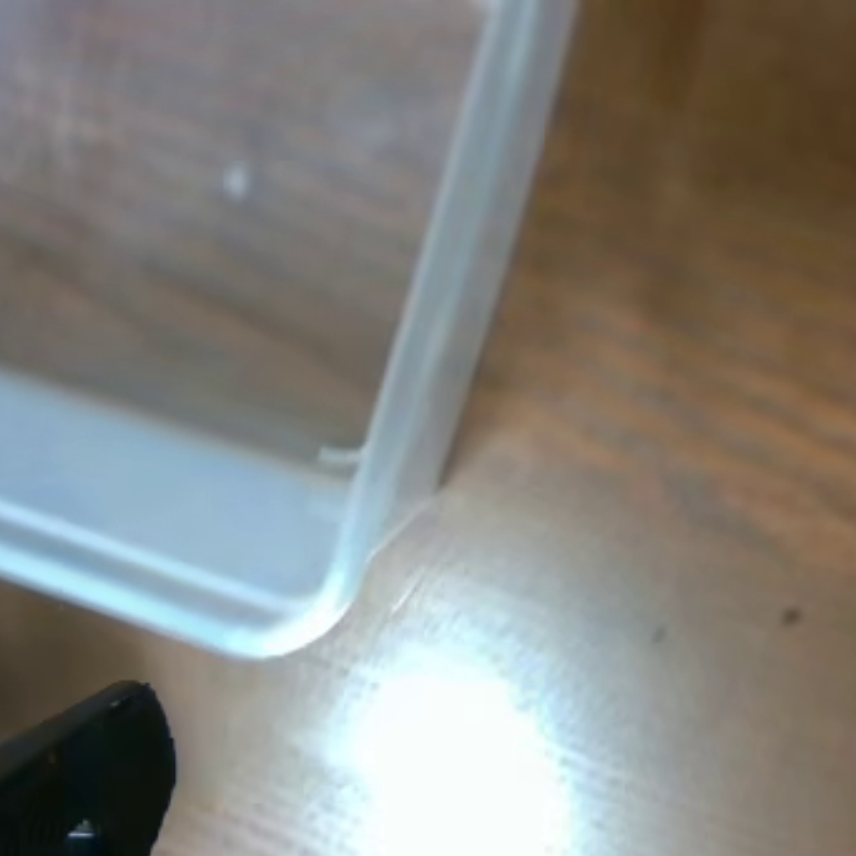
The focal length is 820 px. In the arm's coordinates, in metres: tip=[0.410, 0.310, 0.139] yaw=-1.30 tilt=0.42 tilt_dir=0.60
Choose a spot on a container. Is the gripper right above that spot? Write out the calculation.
Container: at (129, 222)
Where the gripper would land: (611, 550)
Offset right in the image ≈ -0.150 m
Offset up in the image ≈ 0.100 m
Image right, in the arm's axes = (cos(yaw), sin(yaw)) = (cos(-1.30), sin(-1.30)) = (0.267, -0.964)
Image up, in the arm's axes = (-sin(yaw), cos(yaw)) = (0.964, 0.267)
Move = offset right × image right + offset up × image up = -0.150 × (0.267, -0.964) + 0.100 × (0.964, 0.267) = (0.056, 0.171) m
New position = tip + move = (0.410, 0.310) + (0.056, 0.171) = (0.466, 0.481) m
Length of the move = √(0.056² + 0.171²) = 0.180 m
Lined up (within 0.02 m)? 0.180 ≥ 0.02, so no
